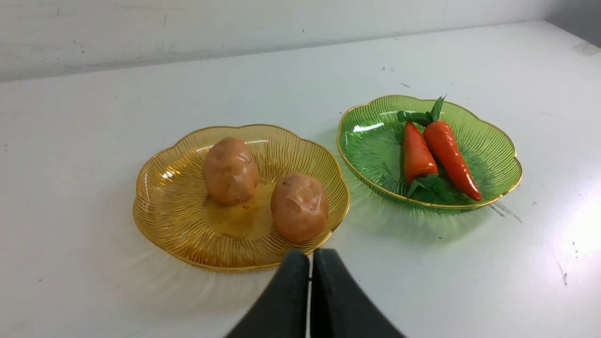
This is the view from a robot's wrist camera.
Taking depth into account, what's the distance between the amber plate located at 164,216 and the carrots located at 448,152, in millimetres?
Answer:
381 millimetres
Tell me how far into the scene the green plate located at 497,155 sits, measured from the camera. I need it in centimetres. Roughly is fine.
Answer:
60 centimetres
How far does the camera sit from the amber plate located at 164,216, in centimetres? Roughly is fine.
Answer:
50 centimetres
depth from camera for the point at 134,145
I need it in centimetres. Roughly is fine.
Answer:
61 centimetres
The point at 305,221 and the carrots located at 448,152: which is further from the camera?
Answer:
the carrots located at 448,152
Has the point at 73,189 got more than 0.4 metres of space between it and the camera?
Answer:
yes
